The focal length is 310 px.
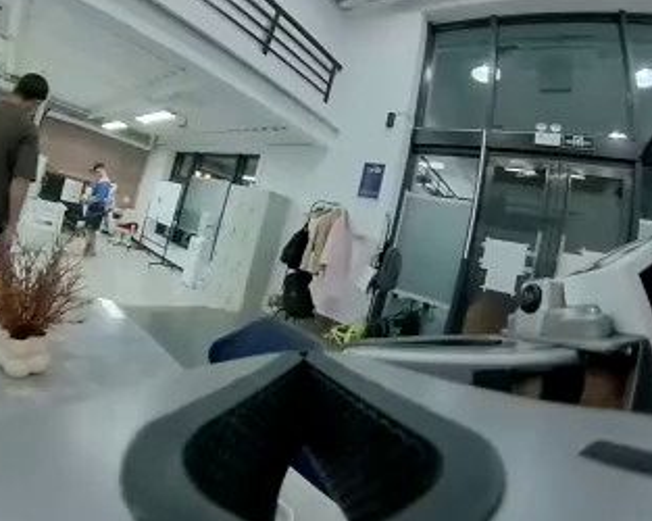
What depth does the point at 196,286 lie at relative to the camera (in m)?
4.610

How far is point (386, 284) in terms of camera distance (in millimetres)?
3136

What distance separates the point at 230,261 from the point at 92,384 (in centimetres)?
390.9

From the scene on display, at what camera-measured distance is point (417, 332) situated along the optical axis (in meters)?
3.586

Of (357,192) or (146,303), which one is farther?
(357,192)

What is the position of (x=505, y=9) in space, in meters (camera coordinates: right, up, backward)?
(2.351, 3.025, -2.923)

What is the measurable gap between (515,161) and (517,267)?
1155mm

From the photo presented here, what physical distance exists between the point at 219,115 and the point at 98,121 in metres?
2.798

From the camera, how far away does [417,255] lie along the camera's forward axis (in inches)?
143.82

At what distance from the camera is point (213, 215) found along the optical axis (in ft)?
15.928

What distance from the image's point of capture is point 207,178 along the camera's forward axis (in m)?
5.138

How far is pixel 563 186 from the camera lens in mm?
2828

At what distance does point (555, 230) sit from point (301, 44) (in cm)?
368.3

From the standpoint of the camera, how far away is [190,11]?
203.7 centimetres

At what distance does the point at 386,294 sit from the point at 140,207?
4.782 m

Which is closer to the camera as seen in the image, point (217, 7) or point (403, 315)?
point (217, 7)

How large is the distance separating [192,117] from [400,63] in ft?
10.515

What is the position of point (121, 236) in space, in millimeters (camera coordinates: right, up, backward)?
(-3776, 342, -5168)

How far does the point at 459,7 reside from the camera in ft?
10.262

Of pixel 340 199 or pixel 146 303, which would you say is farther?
pixel 340 199

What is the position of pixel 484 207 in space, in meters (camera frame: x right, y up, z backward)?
(1.754, 0.542, -3.280)
